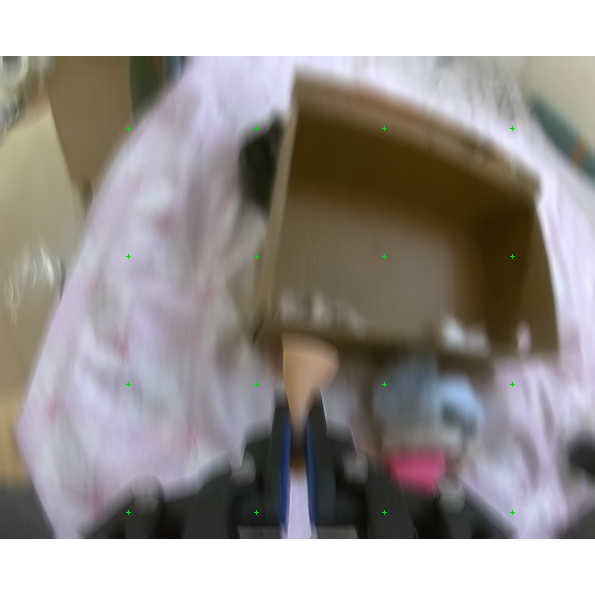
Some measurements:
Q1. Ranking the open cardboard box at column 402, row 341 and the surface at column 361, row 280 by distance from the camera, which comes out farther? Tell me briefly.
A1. the surface at column 361, row 280

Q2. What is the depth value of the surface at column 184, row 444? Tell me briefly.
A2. About 195 millimeters.

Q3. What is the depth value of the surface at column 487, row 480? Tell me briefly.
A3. The surface at column 487, row 480 sits about 223 millimeters away.

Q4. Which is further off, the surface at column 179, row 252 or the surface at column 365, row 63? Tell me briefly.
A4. I'd go with the surface at column 365, row 63.

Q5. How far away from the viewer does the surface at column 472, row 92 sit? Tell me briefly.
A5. Depth: 1031 millimeters.

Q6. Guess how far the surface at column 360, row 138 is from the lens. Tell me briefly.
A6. I'd say 255 millimeters.

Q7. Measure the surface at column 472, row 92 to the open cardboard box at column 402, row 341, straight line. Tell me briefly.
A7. Around 1464 millimeters, point to point.

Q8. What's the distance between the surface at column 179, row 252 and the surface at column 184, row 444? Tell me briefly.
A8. Roughly 175 millimeters in a straight line.

